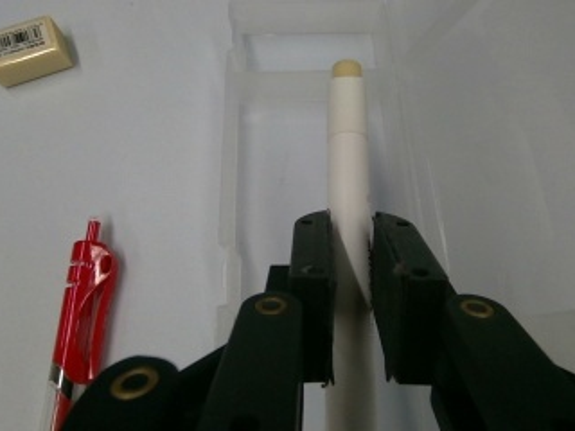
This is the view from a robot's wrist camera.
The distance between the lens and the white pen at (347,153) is 10.8 cm.
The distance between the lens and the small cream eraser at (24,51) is 18.0 cm.
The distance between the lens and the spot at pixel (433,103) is 17.9 cm.
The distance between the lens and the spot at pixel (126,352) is 14.7 cm.
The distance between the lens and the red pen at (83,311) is 14.4 cm.
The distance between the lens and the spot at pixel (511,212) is 15.9 cm.
